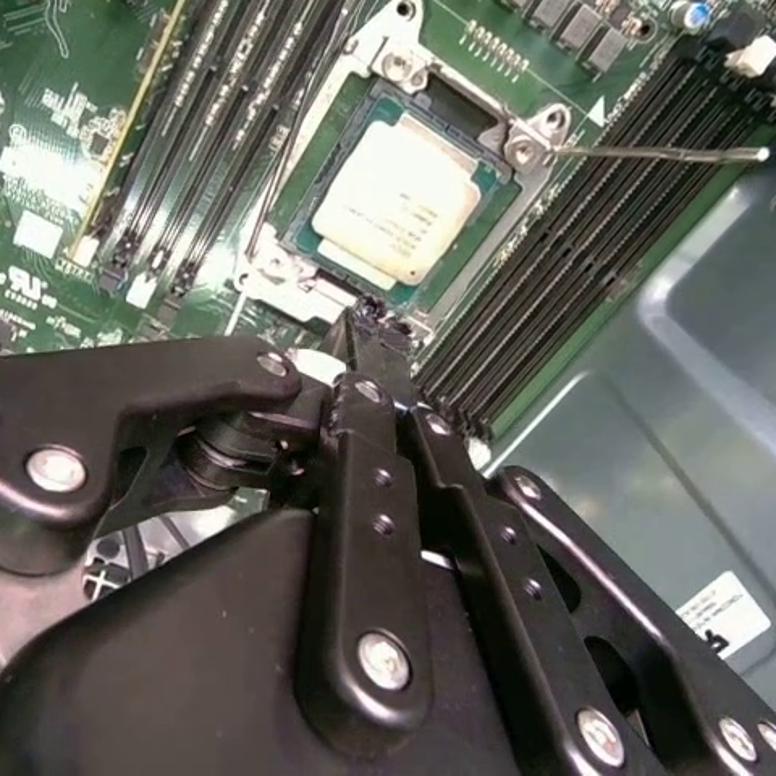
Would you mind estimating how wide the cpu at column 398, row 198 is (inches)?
1.7 inches
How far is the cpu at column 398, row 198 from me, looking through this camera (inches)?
7.8 inches
